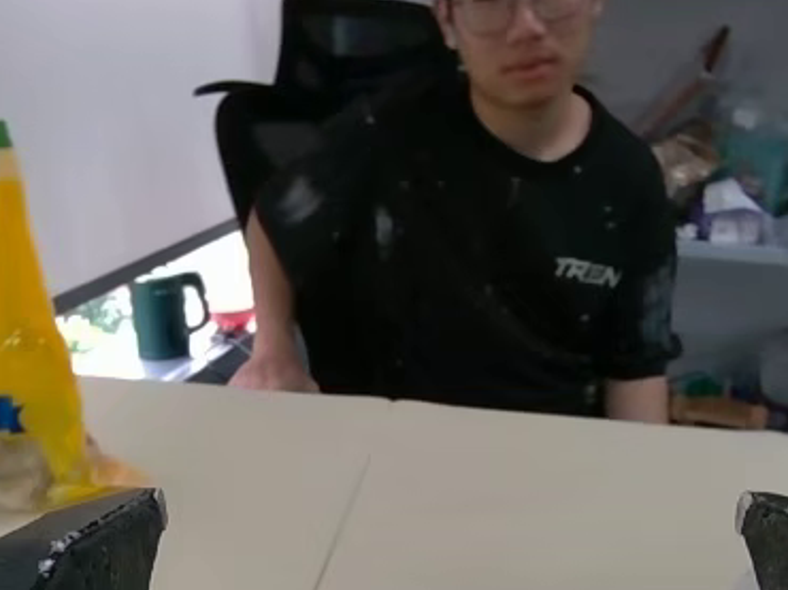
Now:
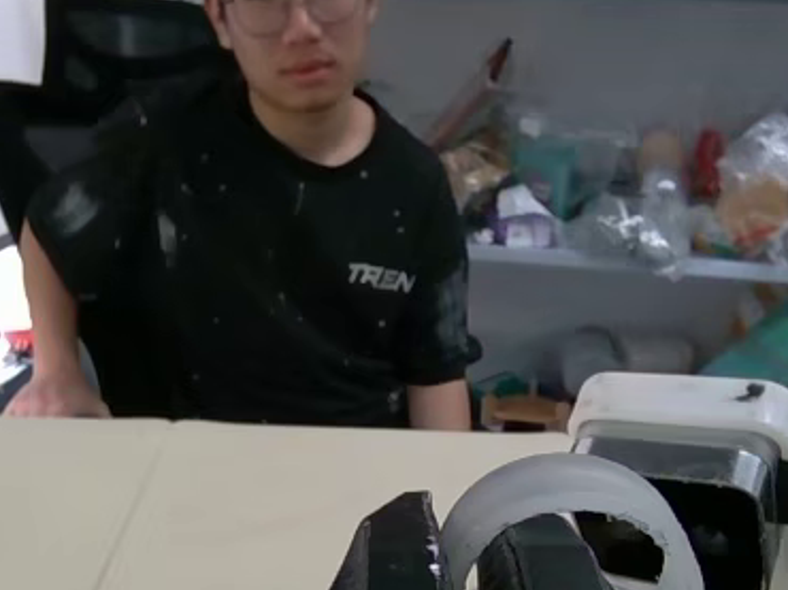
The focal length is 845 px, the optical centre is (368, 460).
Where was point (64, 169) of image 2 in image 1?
[291, 163]
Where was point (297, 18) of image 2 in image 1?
[522, 16]
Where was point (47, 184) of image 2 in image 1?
[274, 177]
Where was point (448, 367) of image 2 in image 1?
[649, 363]
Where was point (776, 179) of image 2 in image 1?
out of view
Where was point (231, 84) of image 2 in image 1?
[452, 82]
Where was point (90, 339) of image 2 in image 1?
[304, 323]
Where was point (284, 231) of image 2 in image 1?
[495, 224]
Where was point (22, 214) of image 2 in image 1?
[250, 204]
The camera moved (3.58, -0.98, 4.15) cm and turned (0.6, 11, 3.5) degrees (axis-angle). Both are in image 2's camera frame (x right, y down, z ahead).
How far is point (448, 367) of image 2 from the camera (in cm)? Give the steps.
Match in image 1: (649, 363)
Lens distortion: small
With the camera's turn undone = (649, 363) rotated by (-0.6, -11, -3.5) degrees = (472, 365)
Disparity in x = 472 − 448 = 24 px
Pixels from centre = 472 − 368 = 104 px
Depth = (focal length × move right − pixels from centre × move ahead) ÷ disparity = (845 × 3.58 − 104 × 4.15) ÷ 24 = (3025.1 − 431.6) ÷ 24 = 2593.5 ÷ 24 = 108.1 cm
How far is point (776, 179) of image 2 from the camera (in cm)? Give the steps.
Match in image 1: out of view, so can't triangulate
Depth by eye ≈ 141.9 cm
